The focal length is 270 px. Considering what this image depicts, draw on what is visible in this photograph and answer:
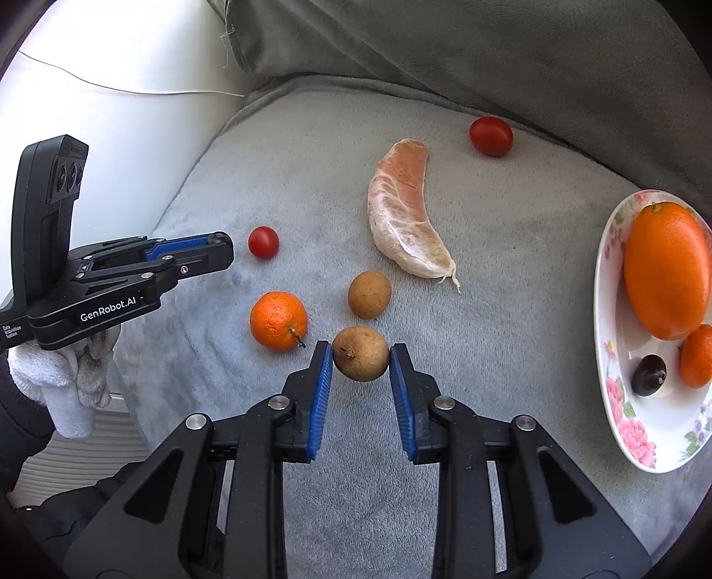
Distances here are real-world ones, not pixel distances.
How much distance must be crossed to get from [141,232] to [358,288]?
0.336m

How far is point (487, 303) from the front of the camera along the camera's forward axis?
0.143 metres

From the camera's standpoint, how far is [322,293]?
0.591 feet

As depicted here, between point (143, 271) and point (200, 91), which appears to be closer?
point (143, 271)

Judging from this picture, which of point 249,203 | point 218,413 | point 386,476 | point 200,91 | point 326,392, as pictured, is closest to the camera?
point 326,392

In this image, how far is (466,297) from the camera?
0.488 ft

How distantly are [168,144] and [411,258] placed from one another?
35.0 cm

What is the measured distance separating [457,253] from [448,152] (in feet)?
0.278

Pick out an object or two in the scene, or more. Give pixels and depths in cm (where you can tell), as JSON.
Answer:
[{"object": "brown longan", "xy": [360, 352], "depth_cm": 11.4}, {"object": "plate", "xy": [649, 450]}, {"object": "grey blanket", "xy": [511, 276], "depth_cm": 14.3}]

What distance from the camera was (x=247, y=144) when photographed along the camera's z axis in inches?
10.87

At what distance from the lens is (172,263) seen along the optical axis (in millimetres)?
129

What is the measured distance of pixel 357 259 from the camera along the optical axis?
7.09 inches

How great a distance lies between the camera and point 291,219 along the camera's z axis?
0.211 m

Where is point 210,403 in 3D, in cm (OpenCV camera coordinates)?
(-11.5, 9.5, 17.7)

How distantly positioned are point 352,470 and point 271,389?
0.074 metres

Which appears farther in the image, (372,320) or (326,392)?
(372,320)

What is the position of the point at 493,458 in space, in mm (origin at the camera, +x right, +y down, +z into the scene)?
(41, 54, 63)

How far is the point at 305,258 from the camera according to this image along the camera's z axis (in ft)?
0.638
